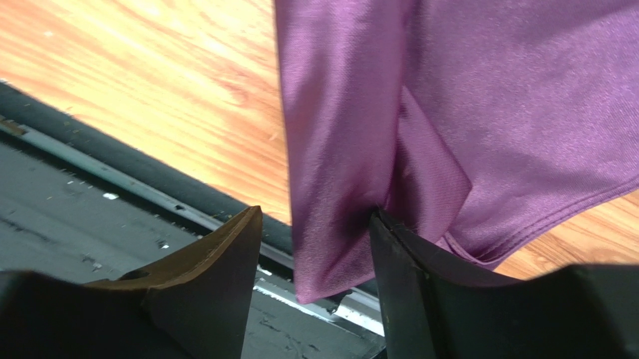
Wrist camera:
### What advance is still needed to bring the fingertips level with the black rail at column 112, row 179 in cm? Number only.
4.1

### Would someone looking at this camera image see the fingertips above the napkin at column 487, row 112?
no

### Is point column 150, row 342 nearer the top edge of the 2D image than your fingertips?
no

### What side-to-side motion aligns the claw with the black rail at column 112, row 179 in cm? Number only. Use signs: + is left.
+12.3

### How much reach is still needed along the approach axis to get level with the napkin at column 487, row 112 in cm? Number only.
3.0

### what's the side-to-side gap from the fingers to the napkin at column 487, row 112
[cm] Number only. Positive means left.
-7.6

